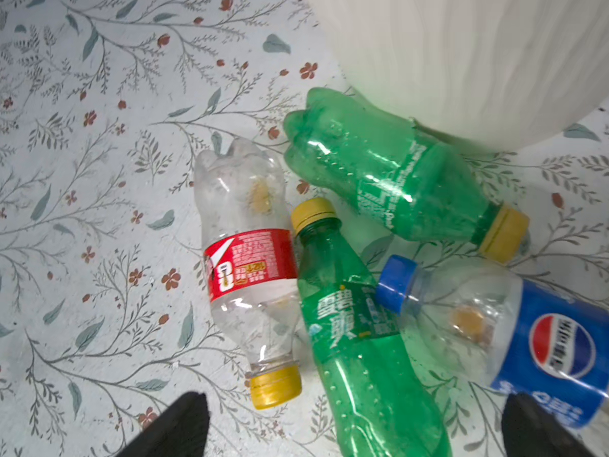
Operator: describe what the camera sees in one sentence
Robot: Several plastic soda bottles lie on a white floral-patterned surface next to a large white object, with dark gripper tips at the bottom edge.
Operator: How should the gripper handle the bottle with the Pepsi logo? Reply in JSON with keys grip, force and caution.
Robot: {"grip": "close across the body, perpendicular to its long axis", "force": "light", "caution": "thin plastic can crumple or roll"}
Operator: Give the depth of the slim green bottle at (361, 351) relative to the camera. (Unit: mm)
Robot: 168
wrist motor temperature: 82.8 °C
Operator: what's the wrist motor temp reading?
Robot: 82.8 °C
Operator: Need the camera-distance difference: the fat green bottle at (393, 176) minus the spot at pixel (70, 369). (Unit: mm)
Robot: -131
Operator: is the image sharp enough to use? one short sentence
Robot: Yes, the bottles are reasonably sharp and evenly lit, though the gripper tips are blurry.
